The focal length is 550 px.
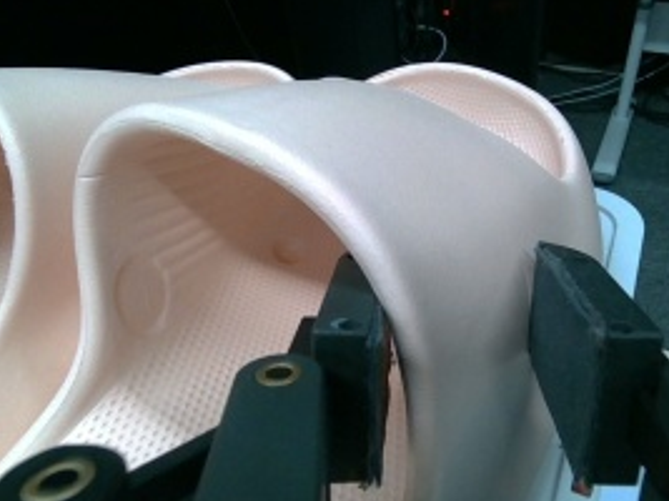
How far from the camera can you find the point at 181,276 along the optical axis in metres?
0.16

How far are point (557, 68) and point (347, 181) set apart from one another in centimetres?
221.6

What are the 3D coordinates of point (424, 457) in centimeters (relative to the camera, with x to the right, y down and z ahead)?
(1.4, 3.2, 8.4)

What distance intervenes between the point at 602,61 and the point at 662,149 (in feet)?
1.59

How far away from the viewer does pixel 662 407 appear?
62mm

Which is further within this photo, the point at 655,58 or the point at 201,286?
the point at 655,58

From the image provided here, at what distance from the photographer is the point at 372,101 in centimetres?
12.1

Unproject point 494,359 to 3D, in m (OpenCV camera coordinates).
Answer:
(0.028, 0.019, 0.093)

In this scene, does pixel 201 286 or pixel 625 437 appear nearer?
pixel 625 437

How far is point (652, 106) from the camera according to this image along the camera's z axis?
5.779 feet

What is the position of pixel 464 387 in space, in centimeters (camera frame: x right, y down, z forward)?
(2.1, 2.2, 8.7)

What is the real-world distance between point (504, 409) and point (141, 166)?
96 millimetres

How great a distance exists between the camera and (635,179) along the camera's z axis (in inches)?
58.75

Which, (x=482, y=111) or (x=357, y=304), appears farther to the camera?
(x=482, y=111)

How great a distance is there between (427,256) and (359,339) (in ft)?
0.07

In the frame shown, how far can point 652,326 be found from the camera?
0.221 feet

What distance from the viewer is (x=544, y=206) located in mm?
133

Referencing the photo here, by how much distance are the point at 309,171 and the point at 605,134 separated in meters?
1.81

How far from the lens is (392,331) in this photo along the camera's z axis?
3.29 inches

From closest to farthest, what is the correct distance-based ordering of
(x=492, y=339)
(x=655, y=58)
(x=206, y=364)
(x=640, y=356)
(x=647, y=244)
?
1. (x=640, y=356)
2. (x=492, y=339)
3. (x=206, y=364)
4. (x=647, y=244)
5. (x=655, y=58)

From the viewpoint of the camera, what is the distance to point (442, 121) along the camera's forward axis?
12.7 centimetres

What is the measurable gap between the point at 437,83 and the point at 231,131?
11.7 centimetres

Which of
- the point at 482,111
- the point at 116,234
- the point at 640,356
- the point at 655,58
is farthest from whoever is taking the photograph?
the point at 655,58
